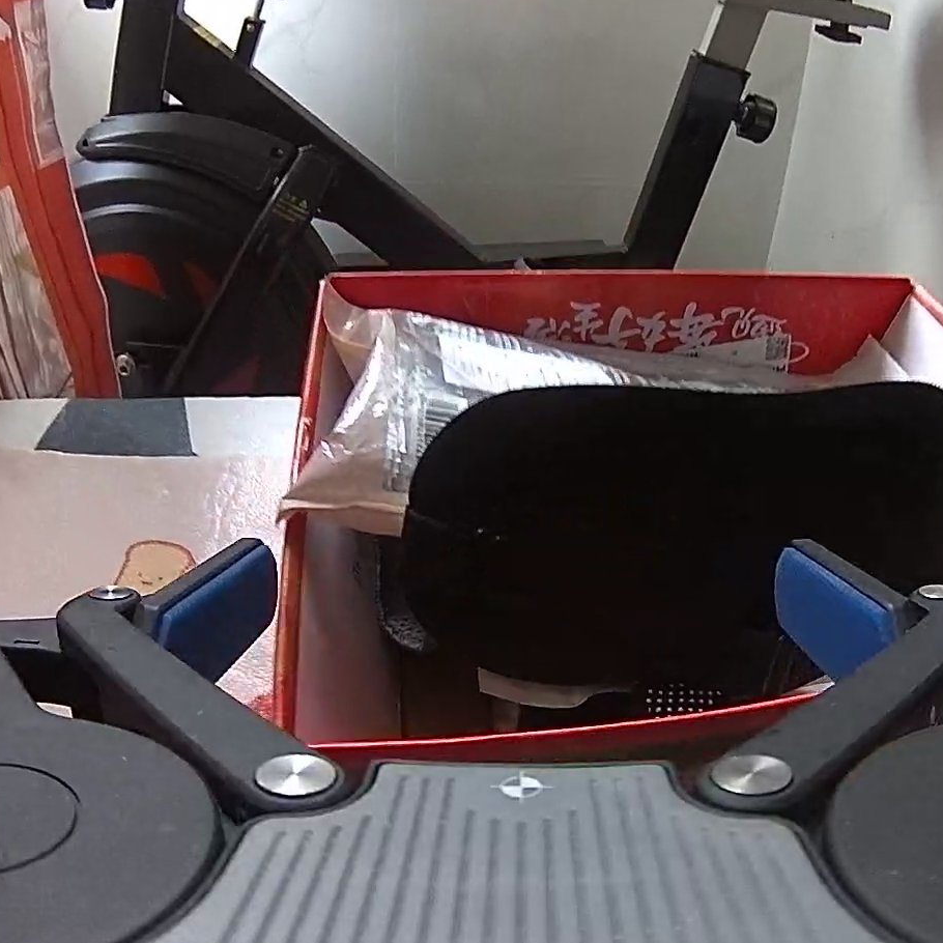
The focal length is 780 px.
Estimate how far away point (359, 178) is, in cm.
78.2
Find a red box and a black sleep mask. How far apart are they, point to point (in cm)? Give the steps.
Red box: pixel (338, 668), depth ≈ 21.7 cm
Black sleep mask: pixel (586, 533), depth ≈ 21.5 cm
Offset in the image plane ≈ 8.5 cm
Depth offset = 21.7 − 21.5 = 0.2 cm
Distance = √(offset in the image plane² + depth offset²) = √(8.5² + 0.2²) = 8.5 cm
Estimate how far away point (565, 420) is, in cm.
21.7
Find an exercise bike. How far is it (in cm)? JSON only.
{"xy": [205, 177], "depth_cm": 73.7}
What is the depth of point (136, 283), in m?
0.79
